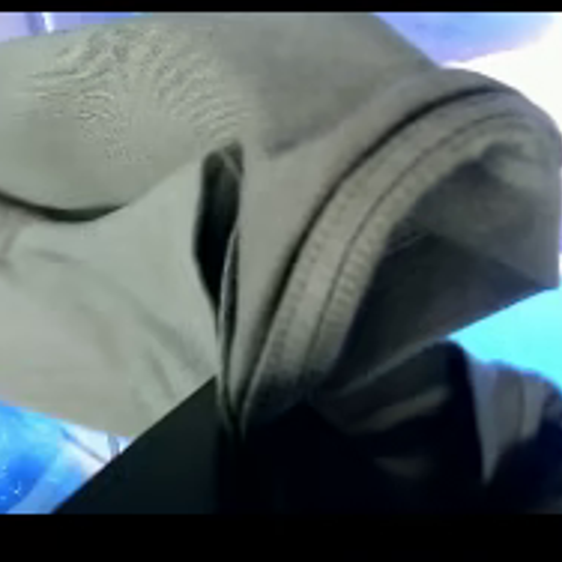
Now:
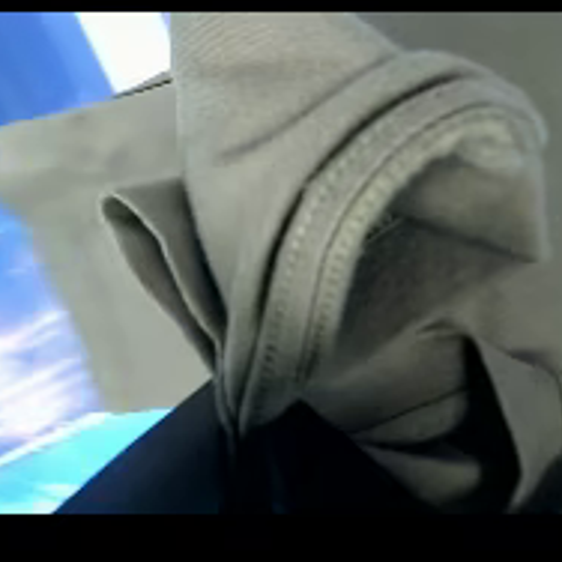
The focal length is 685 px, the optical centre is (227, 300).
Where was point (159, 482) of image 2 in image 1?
on the gripper
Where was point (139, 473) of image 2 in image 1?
on the gripper
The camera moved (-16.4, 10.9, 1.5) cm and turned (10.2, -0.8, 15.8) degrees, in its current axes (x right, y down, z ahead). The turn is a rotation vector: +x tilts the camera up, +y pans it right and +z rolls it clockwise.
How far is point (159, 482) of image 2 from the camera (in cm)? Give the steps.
Match in image 1: it moves with the camera, so can't triangulate
Depth ~ 13.5 cm
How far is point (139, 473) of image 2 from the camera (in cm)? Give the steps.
Match in image 1: it moves with the camera, so can't triangulate
Depth ~ 14.0 cm
